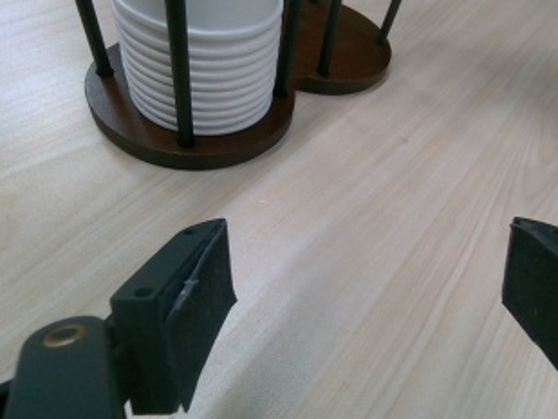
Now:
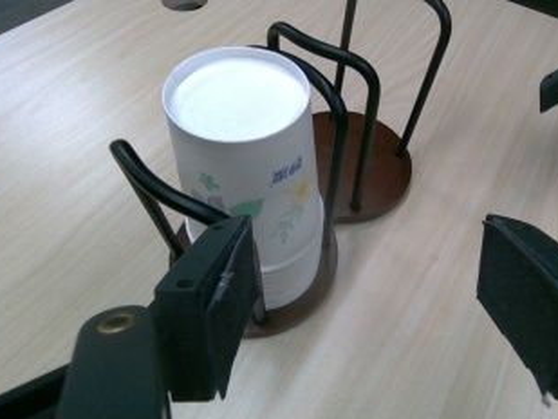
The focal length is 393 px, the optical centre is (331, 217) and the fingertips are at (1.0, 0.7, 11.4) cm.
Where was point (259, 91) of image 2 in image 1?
out of view
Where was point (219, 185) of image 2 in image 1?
out of view
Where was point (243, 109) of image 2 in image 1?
out of view
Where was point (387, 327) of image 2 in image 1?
[339, 188]
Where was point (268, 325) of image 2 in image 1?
[193, 149]
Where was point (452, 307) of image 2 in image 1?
[416, 186]
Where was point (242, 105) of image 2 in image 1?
out of view
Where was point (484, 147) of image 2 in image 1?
[469, 67]
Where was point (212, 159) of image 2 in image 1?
out of view
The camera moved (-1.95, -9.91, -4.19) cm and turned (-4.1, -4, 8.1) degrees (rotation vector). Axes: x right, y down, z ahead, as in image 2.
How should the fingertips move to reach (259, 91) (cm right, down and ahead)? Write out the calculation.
Same point in image 1: out of view, so can't triangulate
Depth by eye ≈ 14.9 cm
Right of the camera = (x - centre x) × depth / focal length = (259 - 331) × 14.9 / 393 = -2.7 cm
Down from the camera = (y - centre y) × depth / focal length = (91 - 217) × 14.9 / 393 = -4.8 cm
Offset = (right, down, depth) - fingertips = (-2.7, -4.8, 14.9) - (1.0, 0.7, 11.4) = (-3.7, -5.5, 3.5) cm
Between the fingers? no
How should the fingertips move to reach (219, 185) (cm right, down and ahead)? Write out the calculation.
Same point in image 1: out of view, so can't triangulate
Depth by eye ≈ 14.6 cm
Right of the camera = (x - centre x) × depth / focal length = (219 - 331) × 14.6 / 393 = -4.2 cm
Down from the camera = (y - centre y) × depth / focal length = (185 - 217) × 14.6 / 393 = -1.2 cm
Offset = (right, down, depth) - fingertips = (-4.2, -1.2, 14.6) - (1.0, 0.7, 11.4) = (-5.2, -1.9, 3.2) cm
Between the fingers? no
